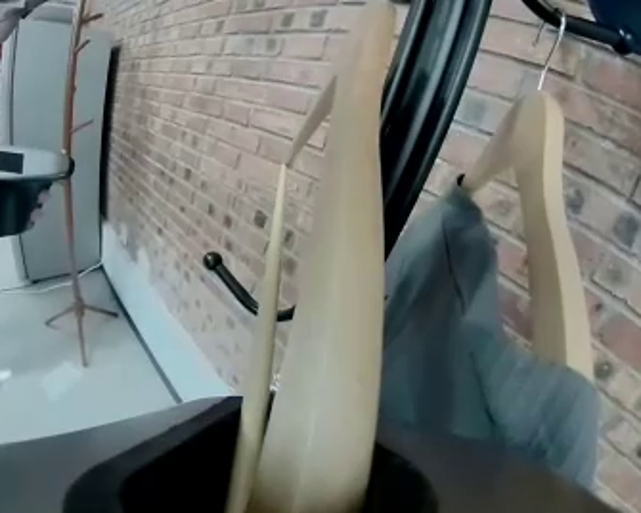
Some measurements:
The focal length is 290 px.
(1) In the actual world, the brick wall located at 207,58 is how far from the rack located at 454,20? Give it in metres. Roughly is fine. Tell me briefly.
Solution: roughly 0.84 m
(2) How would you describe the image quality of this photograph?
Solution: The photograph is adequately lit but rather soft, with little fine detail.
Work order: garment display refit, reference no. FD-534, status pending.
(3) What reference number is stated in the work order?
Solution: The reference number stated in the work order is FD-534.
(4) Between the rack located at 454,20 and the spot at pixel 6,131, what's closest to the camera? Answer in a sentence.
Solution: The rack located at 454,20 is closer to the camera.
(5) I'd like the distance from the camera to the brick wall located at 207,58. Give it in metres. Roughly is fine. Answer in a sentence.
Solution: The camera is 0.72 m from the brick wall located at 207,58.
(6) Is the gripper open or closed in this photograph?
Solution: Not clear from this view.
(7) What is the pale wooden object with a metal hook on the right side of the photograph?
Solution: It is a clothes hanger.
